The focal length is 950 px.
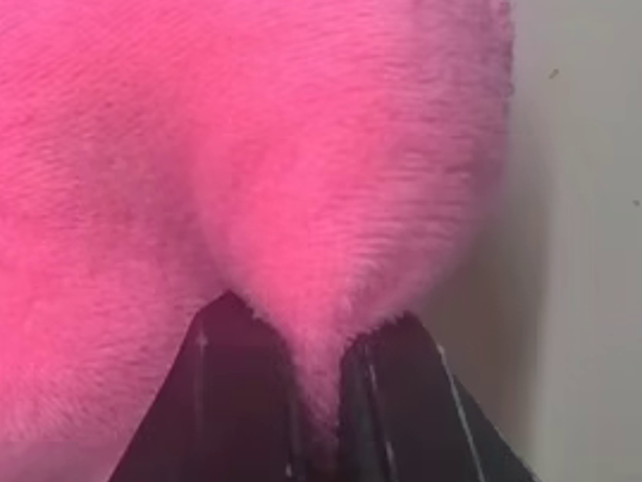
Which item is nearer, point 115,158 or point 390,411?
point 390,411

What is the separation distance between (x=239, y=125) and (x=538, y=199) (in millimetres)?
67

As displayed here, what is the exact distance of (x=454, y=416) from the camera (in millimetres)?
71

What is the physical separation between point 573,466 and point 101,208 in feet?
0.235

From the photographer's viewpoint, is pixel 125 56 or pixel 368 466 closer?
pixel 368 466

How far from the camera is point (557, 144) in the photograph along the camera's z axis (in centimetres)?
14.5

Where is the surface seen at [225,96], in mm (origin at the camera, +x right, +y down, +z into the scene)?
(-9, -14, 90)

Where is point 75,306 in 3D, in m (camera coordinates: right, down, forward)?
(-0.027, 0.007, 0.101)

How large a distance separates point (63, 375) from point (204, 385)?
3.5 cm

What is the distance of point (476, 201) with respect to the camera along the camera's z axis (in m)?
0.085

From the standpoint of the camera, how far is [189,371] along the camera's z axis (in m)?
0.072

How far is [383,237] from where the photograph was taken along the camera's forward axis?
7.9 centimetres

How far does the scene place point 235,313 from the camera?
80 mm

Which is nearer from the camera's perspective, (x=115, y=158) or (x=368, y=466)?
(x=368, y=466)

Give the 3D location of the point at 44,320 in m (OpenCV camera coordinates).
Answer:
(-0.030, 0.009, 0.101)

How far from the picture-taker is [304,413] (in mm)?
77

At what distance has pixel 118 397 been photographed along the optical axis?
10.1 cm

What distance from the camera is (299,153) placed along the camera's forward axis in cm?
8.3
